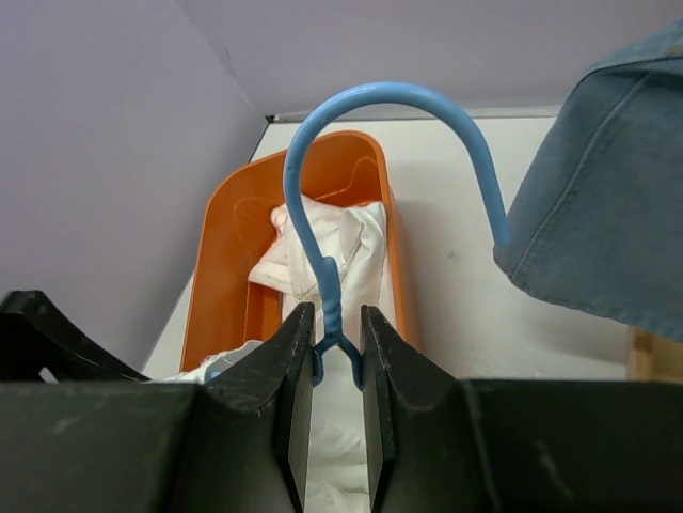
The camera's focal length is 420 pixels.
- quick q: the spot at pixel (263, 49) farther from cam than the spot at pixel (571, 207)? Return a boolean.
- true
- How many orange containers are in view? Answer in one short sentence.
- There is one orange container.
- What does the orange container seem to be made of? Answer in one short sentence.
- It seems to be made of plastic.
- how much deeper in the frame is the spot at pixel (161, 99) than the orange basket at (229, 235)
Give it in inches. Roughly is fine. Write numbers in words.
- five inches
- What's the range from the camera to the spot at pixel (184, 70)? Give it in inches. Roughly is fine. Write numbers in words.
- thirty-one inches
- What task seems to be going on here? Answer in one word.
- Hanging
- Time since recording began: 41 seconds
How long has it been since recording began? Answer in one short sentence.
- It has been 41 seconds since recording began.
